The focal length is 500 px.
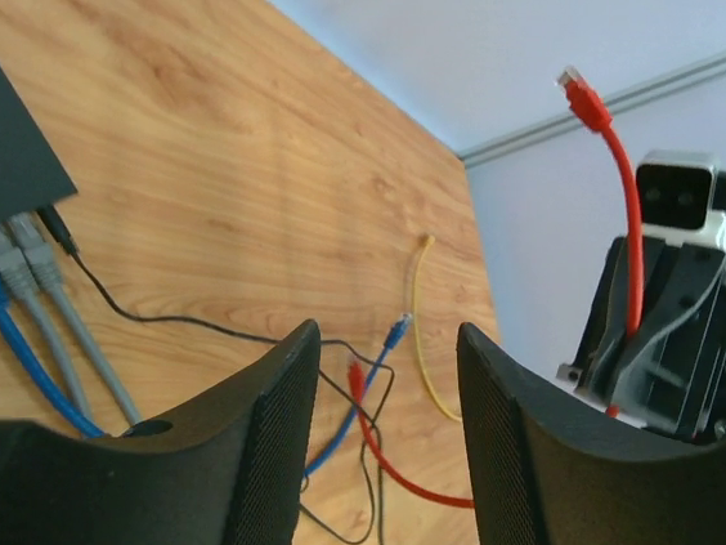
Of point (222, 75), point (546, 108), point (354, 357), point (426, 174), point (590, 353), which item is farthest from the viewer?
point (546, 108)

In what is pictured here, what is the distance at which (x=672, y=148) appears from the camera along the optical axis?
2.651ft

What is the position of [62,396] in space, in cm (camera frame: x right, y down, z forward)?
(-14.4, 5.9, 24.8)

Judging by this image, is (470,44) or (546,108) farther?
(546,108)

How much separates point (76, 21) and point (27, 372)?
8.52 inches

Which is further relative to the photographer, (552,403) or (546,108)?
(546,108)

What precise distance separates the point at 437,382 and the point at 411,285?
124mm

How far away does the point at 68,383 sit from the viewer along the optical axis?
10.05 inches

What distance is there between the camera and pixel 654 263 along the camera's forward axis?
26.3 centimetres

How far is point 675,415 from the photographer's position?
0.23m

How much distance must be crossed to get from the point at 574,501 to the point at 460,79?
73.7 centimetres

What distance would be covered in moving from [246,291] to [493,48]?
49.0cm

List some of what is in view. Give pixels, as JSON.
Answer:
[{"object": "plug", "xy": [573, 81]}, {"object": "red cable", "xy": [630, 211]}]

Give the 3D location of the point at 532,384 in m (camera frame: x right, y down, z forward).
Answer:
(0.033, 0.022, 0.096)

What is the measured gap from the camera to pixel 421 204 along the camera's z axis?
0.72 metres

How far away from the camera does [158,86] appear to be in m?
0.36

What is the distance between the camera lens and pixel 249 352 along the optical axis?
0.37 m

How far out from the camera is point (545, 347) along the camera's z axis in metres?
0.89
